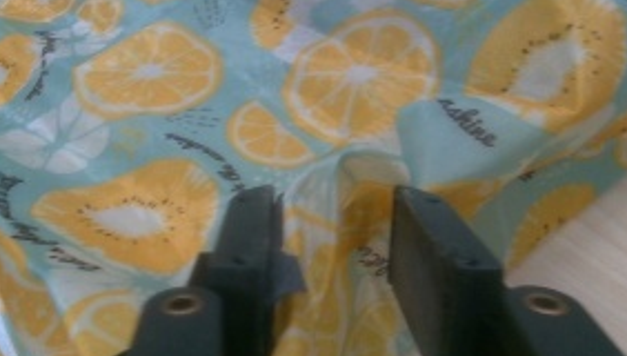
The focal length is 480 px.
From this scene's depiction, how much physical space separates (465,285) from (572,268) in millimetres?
115

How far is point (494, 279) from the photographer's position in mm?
73

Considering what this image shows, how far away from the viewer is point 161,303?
0.07 m

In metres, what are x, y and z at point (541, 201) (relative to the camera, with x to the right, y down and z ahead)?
(0.076, 0.008, 0.165)

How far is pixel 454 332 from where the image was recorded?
7.3 centimetres

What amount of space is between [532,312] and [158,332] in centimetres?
5.1

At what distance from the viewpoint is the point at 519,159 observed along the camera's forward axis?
14.6 cm

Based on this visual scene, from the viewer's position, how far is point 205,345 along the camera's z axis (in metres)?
0.06

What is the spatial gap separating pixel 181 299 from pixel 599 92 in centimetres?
14.6

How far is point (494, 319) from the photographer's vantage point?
7.3cm

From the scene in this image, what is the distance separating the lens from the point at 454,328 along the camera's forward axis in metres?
0.07

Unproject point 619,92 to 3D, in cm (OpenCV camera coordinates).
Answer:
(9.7, -2.7, 15.9)

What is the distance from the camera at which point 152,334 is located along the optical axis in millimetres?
61

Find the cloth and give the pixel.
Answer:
(352, 67)
